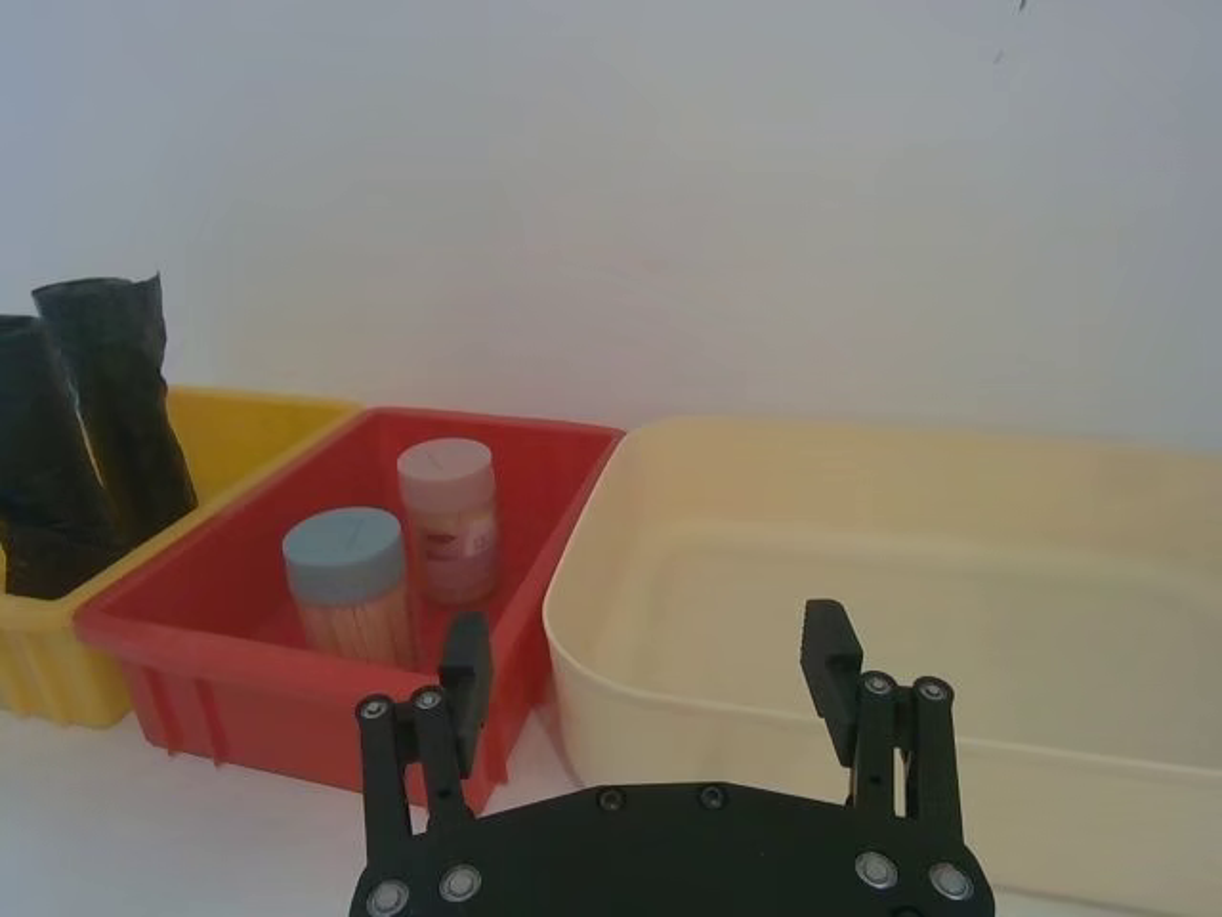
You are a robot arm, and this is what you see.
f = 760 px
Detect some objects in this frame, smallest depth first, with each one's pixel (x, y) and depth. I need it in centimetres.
- red plastic bin: [214, 656], 27.8 cm
- jar with grey lid: [346, 568], 30.8 cm
- jar with pink lid: [447, 486], 38.0 cm
- black plastic bag roll: [56, 522], 39.7 cm
- black plastic bag roll: [109, 335], 40.9 cm
- beige plastic bin: [1068, 595], 42.4 cm
- yellow plastic bin: [230, 440], 53.0 cm

